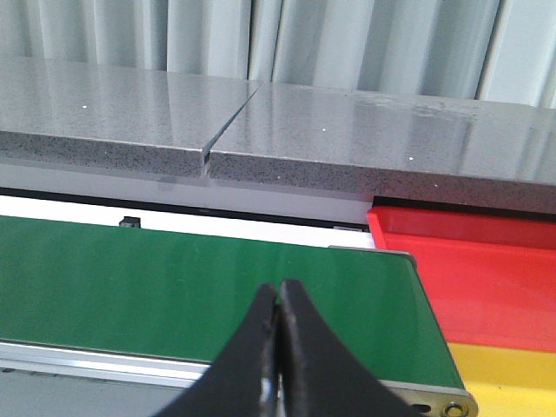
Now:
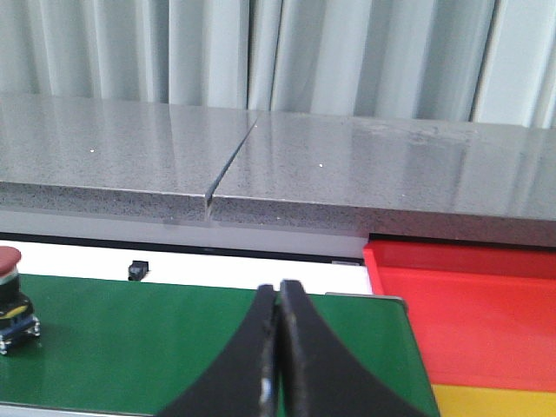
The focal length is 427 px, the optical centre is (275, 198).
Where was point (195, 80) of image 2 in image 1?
[195, 49]
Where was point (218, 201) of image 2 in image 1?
[216, 158]
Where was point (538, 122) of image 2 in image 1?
[546, 103]
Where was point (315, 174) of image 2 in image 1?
[318, 137]
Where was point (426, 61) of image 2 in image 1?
[434, 36]
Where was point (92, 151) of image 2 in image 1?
[84, 107]
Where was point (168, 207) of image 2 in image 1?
[163, 161]
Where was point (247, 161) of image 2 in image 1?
[247, 123]
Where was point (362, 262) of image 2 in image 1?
[366, 228]
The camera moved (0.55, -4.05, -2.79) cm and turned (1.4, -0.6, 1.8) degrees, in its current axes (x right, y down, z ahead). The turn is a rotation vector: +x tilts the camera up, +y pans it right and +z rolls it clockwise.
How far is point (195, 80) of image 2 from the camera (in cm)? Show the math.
In image 1: (195, 49)
Lens distortion: small
Corrected for the turn = (195, 49) rotated by (-1.4, 0.6, -1.8) degrees = (196, 63)
Shift in y = 63 − 80 = -17 px
Pixels from centre = 63 − 198 = -135 px
Depth = (focal length × move down − pixels from centre × move ahead) / shift = (427 × (-4.05) − (-135) × (-2.79)) / (-17) = (-1729.35 − 376.65) / (-17) = -2106 / (-17) = 123.9 cm
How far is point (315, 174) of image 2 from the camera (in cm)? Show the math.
In image 1: (318, 137)
Lens distortion: small
Corrected for the turn = (318, 137) rotated by (-1.4, 0.6, -1.8) degrees = (321, 146)
Shift in y = 146 − 174 = -28 px
Pixels from centre = 146 − 198 = -52 px
Depth = (focal length × move down − pixels from centre × move ahead) / shift = (427 × (-4.05) − (-52) × (-2.79)) / (-28) = (-1729.35 − 145.08) / (-28) = -1874.43 / (-28) = 66.9 cm
